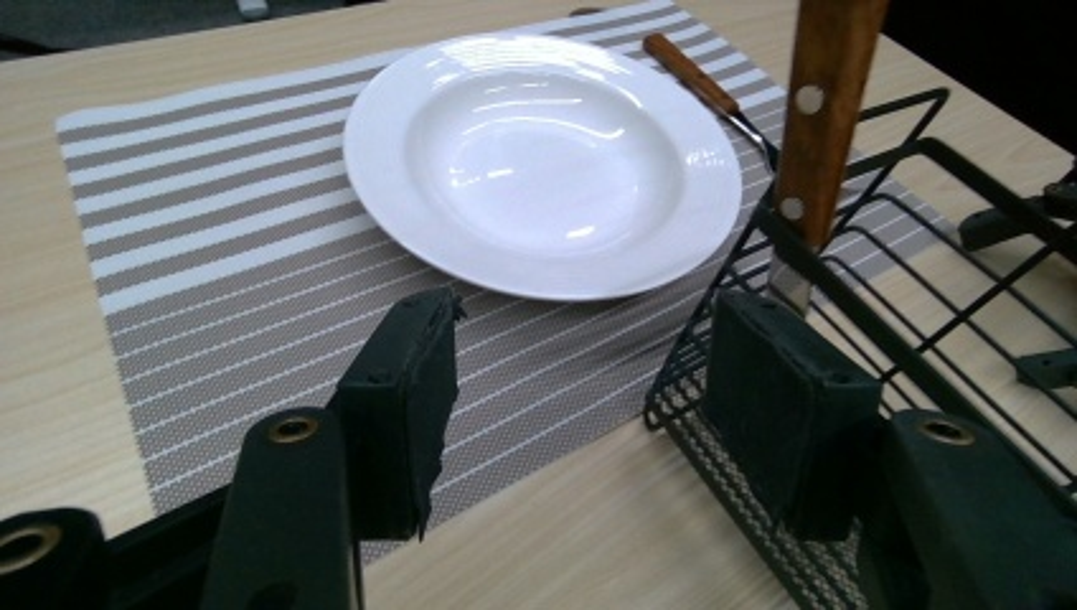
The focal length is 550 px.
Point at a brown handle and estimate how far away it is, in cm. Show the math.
Position in the image: (839, 24)
Endpoints: (787, 108), (854, 125)
Span in the image = sqrt((854 - 787)^2 + (125 - 108)^2) = 69 px
Physical span ≈ 1.4 cm
Depth = focal length * physical span / span in the image = 550 * 1.4 / 69 = 11.2 cm
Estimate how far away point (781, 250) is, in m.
0.137
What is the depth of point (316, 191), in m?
0.299
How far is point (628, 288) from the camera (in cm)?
24.3
